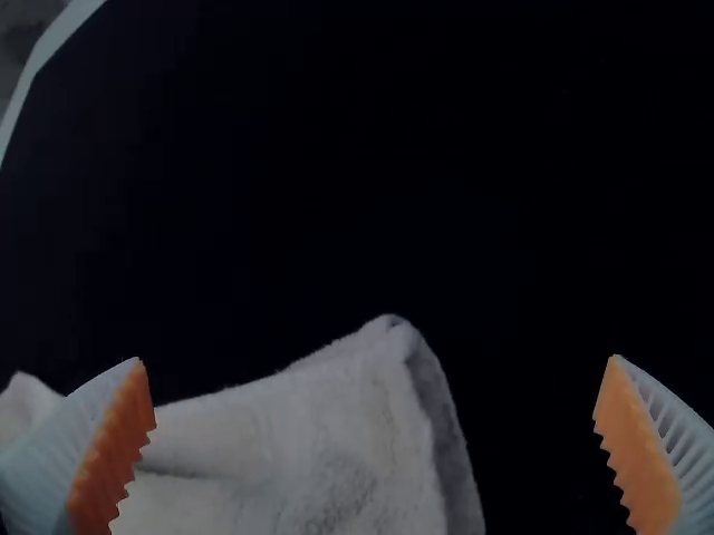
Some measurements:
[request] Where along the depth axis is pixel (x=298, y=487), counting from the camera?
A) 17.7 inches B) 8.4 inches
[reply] B) 8.4 inches
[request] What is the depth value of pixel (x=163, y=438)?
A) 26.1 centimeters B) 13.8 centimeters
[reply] A) 26.1 centimeters
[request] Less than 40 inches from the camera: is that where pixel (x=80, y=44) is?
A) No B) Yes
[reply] B) Yes
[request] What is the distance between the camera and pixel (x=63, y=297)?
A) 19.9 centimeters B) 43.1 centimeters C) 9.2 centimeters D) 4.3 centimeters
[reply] B) 43.1 centimeters
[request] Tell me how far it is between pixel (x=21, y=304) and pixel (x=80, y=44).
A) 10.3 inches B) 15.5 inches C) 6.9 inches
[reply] B) 15.5 inches
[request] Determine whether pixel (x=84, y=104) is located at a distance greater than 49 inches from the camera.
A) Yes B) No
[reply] B) No
